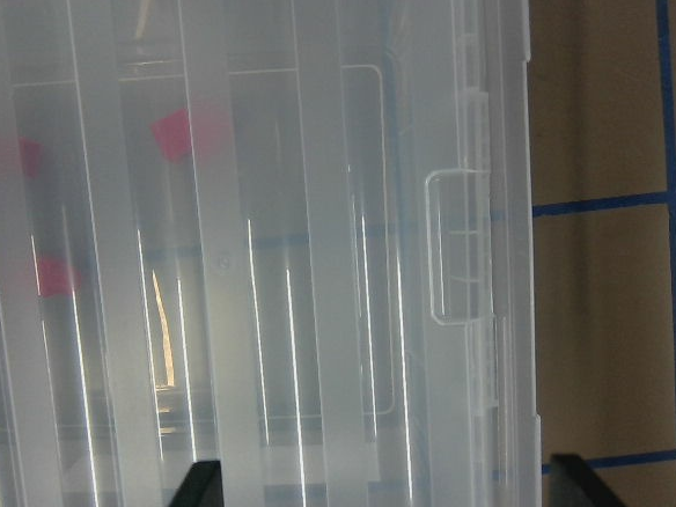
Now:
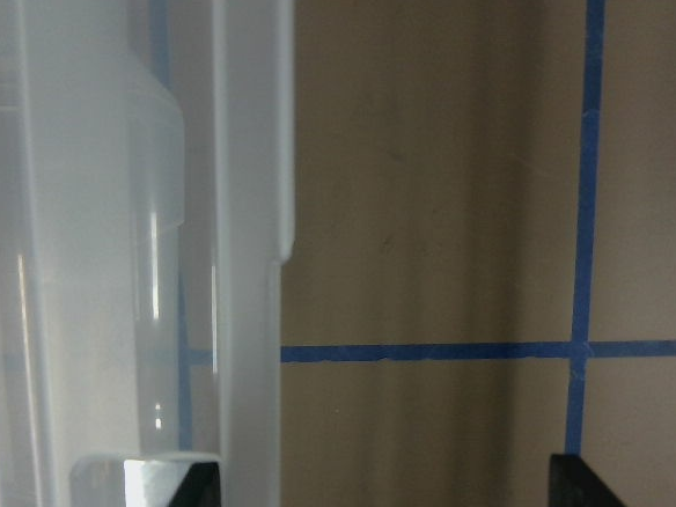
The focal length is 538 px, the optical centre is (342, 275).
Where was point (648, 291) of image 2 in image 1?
out of view
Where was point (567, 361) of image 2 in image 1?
[666, 205]
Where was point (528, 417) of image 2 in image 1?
[644, 247]
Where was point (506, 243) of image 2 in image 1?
[617, 128]
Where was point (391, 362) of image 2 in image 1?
[548, 217]
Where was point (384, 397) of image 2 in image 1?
[545, 242]
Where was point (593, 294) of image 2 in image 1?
out of view
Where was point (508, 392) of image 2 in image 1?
[628, 231]
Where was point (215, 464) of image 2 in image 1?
on the gripper
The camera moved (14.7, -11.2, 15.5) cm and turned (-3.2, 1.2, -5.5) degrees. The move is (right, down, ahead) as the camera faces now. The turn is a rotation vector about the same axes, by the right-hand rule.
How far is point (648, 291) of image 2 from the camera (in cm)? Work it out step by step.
Match in image 1: out of view, so can't triangulate
Depth ≈ 31.6 cm
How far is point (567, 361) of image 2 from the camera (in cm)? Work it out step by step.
Match in image 1: (666, 205)
Lens distortion: small
Without the rotation = (666, 205) rotated by (3.2, -1.2, 5.5) degrees = (660, 206)
Disparity in y = 206 - 361 = -155 px
Pixels from centre = 206 - 275 = -69 px
Depth = (focal length × move down - pixels from centre × move ahead) / disparity = (538 × (-11.2) - (-69) × 15.5) / (-155) = (-6025.6 - (-1069.5)) / (-155) = -4956.1 / (-155) = 32.0 cm
